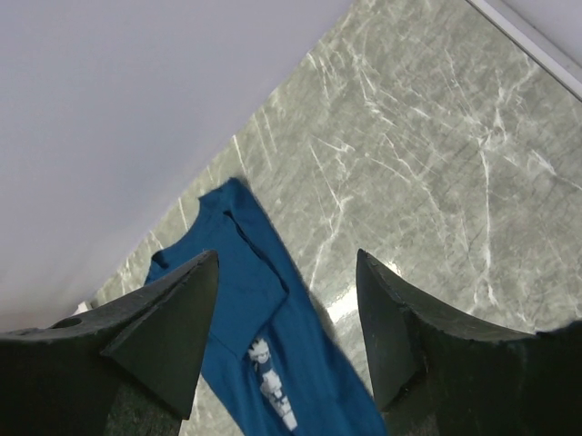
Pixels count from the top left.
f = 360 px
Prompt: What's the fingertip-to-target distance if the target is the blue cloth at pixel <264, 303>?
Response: 37.5 cm

